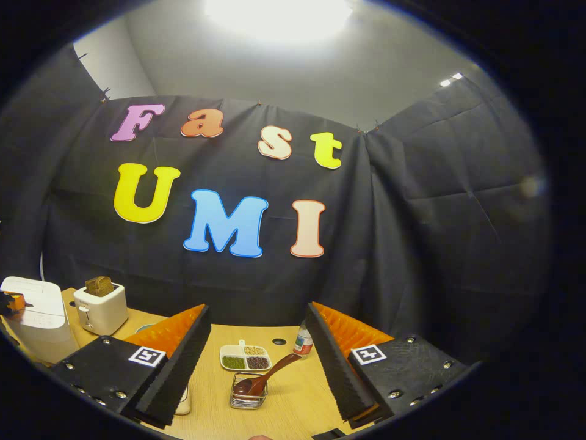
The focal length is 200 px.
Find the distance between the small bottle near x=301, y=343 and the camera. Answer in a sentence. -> The small bottle near x=301, y=343 appears at a camera distance of 489 millimeters.
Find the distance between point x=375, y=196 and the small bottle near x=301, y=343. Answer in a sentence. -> The distance of point x=375, y=196 from the small bottle near x=301, y=343 is about 884 millimeters.
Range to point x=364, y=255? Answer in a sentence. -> From the lens, point x=364, y=255 is about 918 millimeters away.
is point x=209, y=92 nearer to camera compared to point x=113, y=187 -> nope
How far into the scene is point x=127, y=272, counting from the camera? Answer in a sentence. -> Looking through the camera, point x=127, y=272 is about 602 millimeters away.
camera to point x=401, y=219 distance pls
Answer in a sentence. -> The z-distance from the camera to point x=401, y=219 is 862 millimeters.
